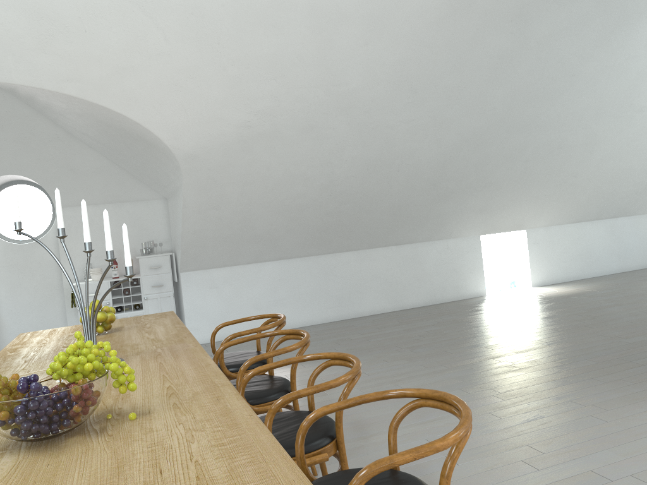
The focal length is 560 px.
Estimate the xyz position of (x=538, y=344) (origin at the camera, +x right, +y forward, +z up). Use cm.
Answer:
(200, 519, -110)

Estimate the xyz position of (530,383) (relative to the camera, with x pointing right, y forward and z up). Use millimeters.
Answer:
(1515, 4101, -1157)

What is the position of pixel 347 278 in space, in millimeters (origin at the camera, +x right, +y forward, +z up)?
(331, 7611, -714)

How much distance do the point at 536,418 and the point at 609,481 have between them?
0.84 metres

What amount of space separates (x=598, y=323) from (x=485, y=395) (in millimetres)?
2509

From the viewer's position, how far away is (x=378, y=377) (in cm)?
467

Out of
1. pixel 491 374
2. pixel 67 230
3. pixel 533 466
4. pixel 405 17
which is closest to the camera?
pixel 533 466

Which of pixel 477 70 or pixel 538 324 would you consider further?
pixel 538 324

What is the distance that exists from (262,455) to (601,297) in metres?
6.97

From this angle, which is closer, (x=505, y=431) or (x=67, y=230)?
(x=505, y=431)

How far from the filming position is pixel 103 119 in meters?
5.10

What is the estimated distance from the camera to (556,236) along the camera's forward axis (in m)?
8.84

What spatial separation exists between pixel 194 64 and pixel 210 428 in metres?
3.63

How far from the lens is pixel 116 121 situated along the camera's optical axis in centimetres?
504

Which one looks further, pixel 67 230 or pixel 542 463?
pixel 67 230

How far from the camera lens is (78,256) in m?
7.13

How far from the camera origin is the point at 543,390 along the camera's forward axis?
154 inches

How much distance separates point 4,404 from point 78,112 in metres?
4.23

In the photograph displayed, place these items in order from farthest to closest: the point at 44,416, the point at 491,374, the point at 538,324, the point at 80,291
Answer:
the point at 538,324 → the point at 491,374 → the point at 80,291 → the point at 44,416

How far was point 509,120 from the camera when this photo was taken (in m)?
6.36

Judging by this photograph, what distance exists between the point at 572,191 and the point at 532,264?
50.6 inches

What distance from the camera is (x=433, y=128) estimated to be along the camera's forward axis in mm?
6083

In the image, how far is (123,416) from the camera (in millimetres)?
1726
